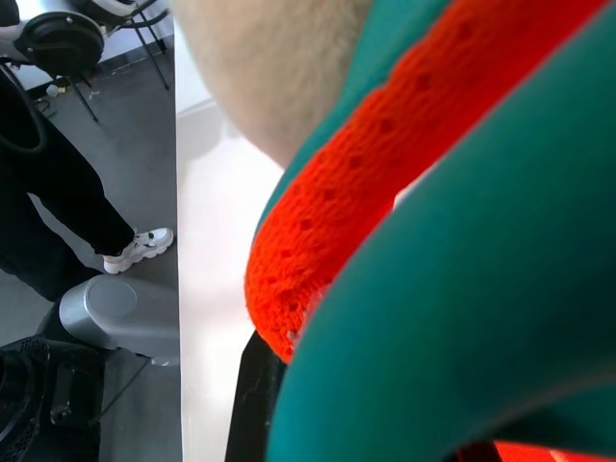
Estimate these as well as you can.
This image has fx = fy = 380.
What's the distance to point (190, 307) from the camera position? -> 10.8 inches.
So how far away from us is point (249, 398) in this picture? -> 2.8 inches.
Camera-to-point (100, 296) range? -> 17.3 inches.
Does point (273, 300) lie beyond 1.3 inches of the camera? Reply YES or NO. -> YES.
Give me the range from the camera to point (392, 156). -> 2.4 inches.
Report the depth value at point (369, 152). -> 2.4 inches.
Quick one: depth of point (467, 193)? -> 2.1 inches.
